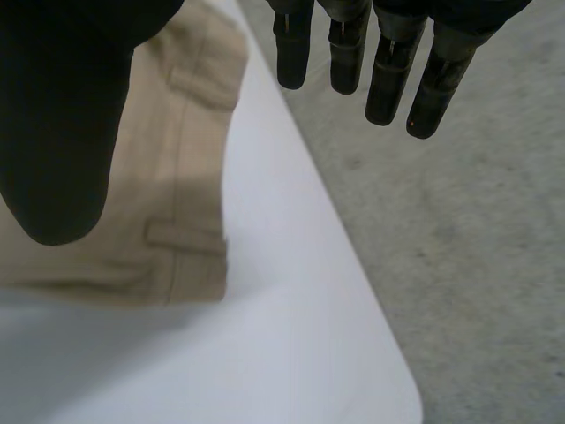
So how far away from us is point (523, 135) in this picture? around 52.2 centimetres
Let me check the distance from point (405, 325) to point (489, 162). around 30.8 centimetres
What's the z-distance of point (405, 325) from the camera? around 61.6 centimetres
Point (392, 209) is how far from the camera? around 62.3 centimetres
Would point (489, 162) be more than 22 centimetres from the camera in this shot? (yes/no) yes
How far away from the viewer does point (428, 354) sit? around 59.8 centimetres
